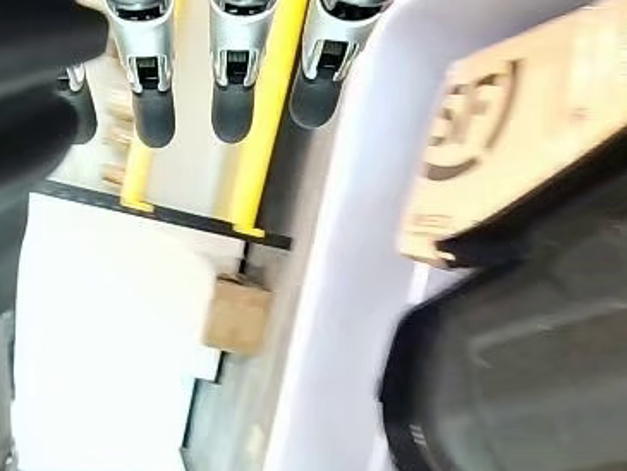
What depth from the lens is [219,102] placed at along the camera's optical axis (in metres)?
0.17

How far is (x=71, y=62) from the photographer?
0.06m

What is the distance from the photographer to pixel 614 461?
249mm

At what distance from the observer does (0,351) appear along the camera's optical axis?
7.2cm

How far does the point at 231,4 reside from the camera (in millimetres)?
130

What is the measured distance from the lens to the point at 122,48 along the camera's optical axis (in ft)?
0.43

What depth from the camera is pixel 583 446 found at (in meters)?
0.26

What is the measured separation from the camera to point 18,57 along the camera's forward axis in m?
0.05

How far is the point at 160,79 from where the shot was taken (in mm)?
148

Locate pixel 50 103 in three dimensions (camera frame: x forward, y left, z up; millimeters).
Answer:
(61, 32, 16)
